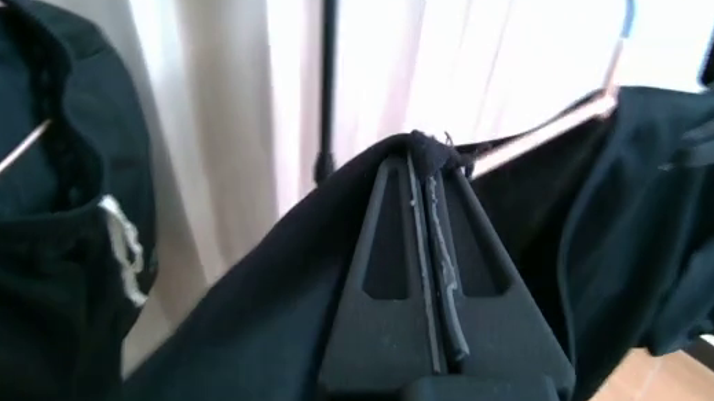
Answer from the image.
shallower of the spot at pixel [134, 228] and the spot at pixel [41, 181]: the spot at pixel [41, 181]
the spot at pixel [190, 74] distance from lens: 63.1 cm
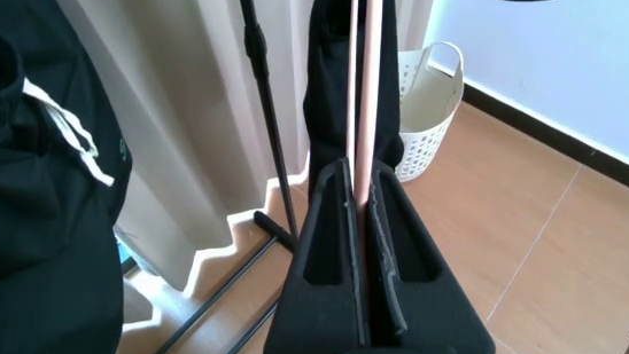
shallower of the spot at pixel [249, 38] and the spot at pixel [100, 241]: the spot at pixel [100, 241]
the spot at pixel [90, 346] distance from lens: 46.7 cm
